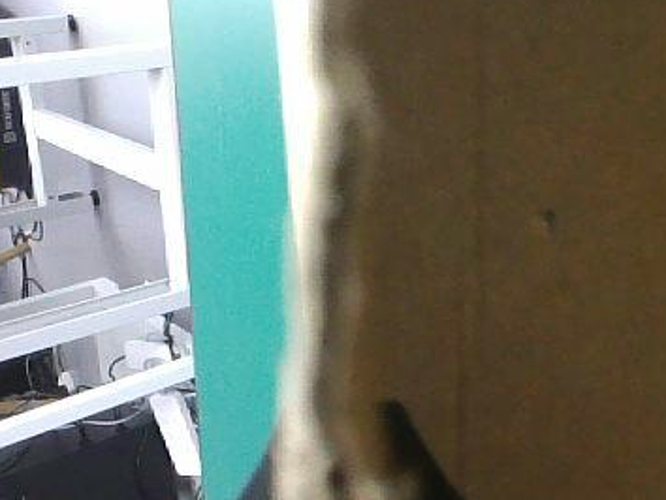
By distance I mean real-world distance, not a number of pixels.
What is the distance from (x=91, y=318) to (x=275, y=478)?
2.30 metres

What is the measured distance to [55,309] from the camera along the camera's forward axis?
8.245 feet

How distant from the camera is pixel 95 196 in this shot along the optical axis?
10.797 feet

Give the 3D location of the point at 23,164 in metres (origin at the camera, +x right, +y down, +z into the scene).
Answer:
(-1.181, -0.328, 3.564)

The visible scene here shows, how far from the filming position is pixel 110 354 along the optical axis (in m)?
2.93

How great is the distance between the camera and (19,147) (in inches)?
139.80

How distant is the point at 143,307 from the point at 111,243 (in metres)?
0.88

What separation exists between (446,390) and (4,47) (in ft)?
12.31

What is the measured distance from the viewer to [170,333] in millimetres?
2669

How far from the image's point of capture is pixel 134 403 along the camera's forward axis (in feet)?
8.22

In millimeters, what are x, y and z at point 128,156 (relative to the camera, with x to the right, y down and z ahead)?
(-582, -266, 2651)

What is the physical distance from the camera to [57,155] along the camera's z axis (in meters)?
3.45

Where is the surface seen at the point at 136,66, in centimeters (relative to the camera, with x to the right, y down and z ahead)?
(-47.5, -44.5, 224.7)

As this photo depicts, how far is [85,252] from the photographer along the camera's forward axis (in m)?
3.45

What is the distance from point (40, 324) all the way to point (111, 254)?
943 mm

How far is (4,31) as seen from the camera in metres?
3.42

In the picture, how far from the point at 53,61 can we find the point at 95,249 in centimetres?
129.8
